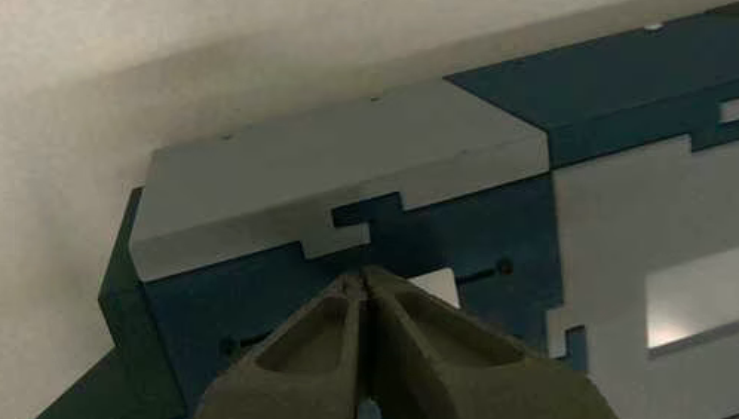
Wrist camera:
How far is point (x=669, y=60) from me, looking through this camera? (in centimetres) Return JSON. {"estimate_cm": 18.7}
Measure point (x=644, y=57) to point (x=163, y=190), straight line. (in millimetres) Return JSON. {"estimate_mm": 144}
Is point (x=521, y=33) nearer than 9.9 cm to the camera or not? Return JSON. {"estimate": false}
